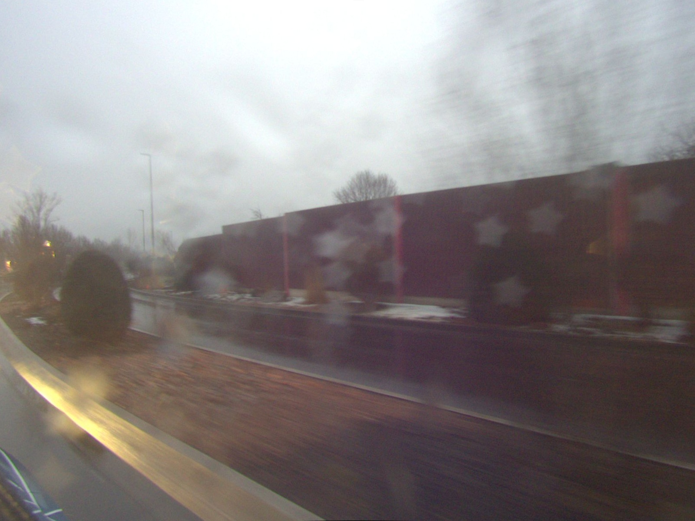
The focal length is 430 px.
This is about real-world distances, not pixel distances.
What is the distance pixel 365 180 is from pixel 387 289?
47.7 meters

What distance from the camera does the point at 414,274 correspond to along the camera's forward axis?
12812 mm

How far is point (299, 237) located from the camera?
55.2 ft

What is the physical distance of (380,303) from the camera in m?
13.7

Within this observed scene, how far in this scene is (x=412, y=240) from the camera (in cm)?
1282

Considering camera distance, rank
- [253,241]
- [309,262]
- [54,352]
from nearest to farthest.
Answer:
[54,352] → [309,262] → [253,241]

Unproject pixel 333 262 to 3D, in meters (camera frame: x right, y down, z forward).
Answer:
(-0.41, 0.05, 12.67)

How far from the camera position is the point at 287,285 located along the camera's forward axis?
17.7 metres

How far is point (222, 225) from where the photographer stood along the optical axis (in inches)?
863

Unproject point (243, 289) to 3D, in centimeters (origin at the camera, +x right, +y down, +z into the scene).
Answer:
(-494, 135, 2079)

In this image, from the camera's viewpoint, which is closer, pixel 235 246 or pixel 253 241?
pixel 253 241

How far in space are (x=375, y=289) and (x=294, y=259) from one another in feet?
18.8

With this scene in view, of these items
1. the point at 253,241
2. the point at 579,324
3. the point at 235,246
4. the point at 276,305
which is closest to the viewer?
the point at 579,324

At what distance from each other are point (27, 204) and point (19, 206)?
23cm

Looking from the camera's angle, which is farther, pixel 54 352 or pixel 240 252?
pixel 240 252

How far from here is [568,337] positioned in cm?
760

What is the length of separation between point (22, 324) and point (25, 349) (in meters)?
4.29

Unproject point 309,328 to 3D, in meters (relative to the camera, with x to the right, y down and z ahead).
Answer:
(-1.45, 2.52, 16.51)

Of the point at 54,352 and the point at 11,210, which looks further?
the point at 11,210

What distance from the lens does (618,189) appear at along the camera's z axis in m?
1.91

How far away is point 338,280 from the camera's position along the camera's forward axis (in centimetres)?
1245

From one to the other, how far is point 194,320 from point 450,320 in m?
16.5

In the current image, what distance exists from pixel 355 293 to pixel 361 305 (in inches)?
42.8
